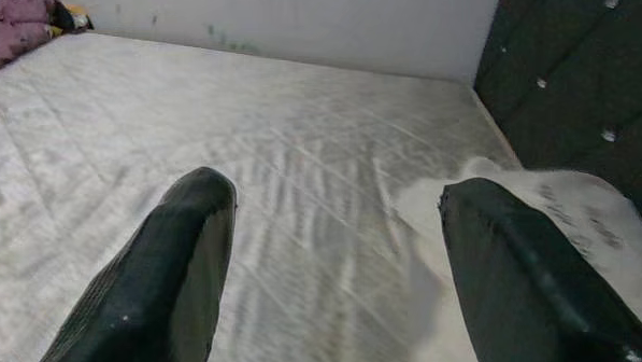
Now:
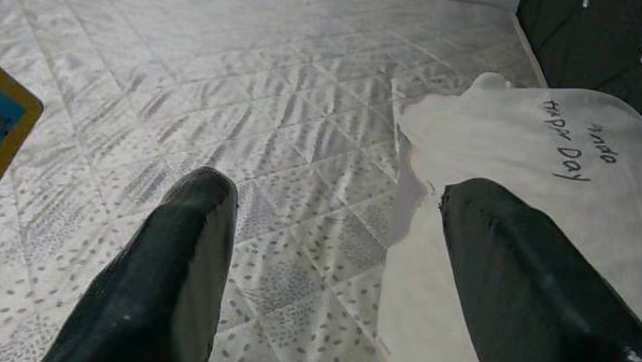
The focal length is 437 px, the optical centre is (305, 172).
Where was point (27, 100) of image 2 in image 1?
moved
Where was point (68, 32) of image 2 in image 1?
[43, 124]
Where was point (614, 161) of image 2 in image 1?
[621, 246]
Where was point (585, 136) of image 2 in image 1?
[587, 221]
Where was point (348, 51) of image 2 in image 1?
[328, 131]
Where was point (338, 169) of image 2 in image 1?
[339, 257]
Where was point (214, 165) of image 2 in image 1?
hidden
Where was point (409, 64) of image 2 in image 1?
[387, 142]
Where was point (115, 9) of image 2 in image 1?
[90, 97]
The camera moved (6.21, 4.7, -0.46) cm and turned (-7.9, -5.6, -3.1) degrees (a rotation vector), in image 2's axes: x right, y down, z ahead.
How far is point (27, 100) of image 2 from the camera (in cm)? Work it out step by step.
Match in image 1: it moved, so can't triangulate
Estimated depth: about 27.7 cm
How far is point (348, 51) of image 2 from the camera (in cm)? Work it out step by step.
Match in image 1: (328, 131)
Lens distortion: small
Corrected for the turn = (328, 131) rotated by (7.9, 5.6, 3.1) degrees = (376, 71)
Shift in x = 376 - 348 = 28 px
Pixels from centre = 376 - 305 = 71 px
Depth = (focal length * move right - pixels from centre * move ahead) / shift = (437 * 6.21 - 71 * (-0.46)) / 28 = (2713.77 - (-32.66)) / 28 = 2746.43 / 28 = 98.1 cm
